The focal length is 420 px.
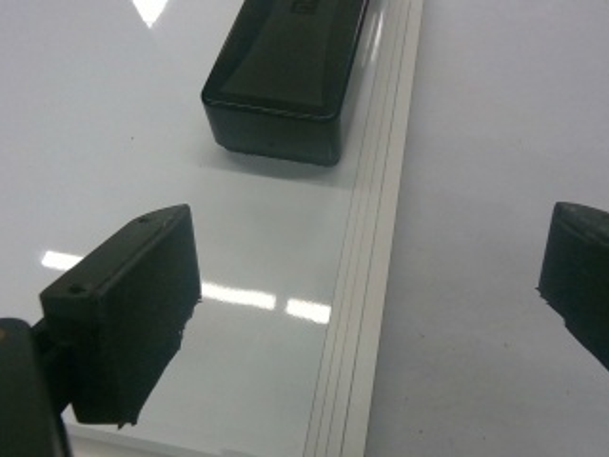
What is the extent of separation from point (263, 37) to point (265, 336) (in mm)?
111

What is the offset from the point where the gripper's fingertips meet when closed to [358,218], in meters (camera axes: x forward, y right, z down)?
(0.043, 0.002, -0.010)

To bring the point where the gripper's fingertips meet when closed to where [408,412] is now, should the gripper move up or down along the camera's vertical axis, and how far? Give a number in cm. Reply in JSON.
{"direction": "down", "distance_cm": 5.3}

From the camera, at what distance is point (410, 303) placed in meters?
0.146

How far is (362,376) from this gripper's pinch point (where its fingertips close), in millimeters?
43

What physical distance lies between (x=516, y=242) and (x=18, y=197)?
19.9 cm

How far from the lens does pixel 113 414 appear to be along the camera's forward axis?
0.072m

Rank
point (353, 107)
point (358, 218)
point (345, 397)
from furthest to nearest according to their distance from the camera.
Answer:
point (353, 107) > point (358, 218) > point (345, 397)

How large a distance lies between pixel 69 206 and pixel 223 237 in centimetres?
6.5

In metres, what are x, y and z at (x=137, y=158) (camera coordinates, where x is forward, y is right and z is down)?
(0.179, -0.069, -0.029)

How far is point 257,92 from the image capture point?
147mm

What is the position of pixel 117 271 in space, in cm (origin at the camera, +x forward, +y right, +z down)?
(7.2, -3.1, 0.7)

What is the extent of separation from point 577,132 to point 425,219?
85 mm

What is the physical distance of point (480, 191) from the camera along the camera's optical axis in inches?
6.49

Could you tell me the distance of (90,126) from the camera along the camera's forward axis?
0.189 m

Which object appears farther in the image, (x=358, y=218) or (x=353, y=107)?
(x=353, y=107)

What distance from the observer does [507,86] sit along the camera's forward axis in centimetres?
18.9

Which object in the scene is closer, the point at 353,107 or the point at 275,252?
the point at 275,252

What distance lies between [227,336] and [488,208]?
0.364ft

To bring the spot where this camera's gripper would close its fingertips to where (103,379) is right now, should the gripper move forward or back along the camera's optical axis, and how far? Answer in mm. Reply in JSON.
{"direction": "back", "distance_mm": 42}

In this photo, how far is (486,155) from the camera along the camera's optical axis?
0.566 feet

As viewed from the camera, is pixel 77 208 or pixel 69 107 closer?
pixel 77 208

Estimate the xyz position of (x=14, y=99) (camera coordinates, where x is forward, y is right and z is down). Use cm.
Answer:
(20.0, -13.2, -5.9)

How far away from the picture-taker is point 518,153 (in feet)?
0.563

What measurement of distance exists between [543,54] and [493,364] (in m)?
0.158

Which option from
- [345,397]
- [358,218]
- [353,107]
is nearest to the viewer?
[345,397]

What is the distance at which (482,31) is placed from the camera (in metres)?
0.207
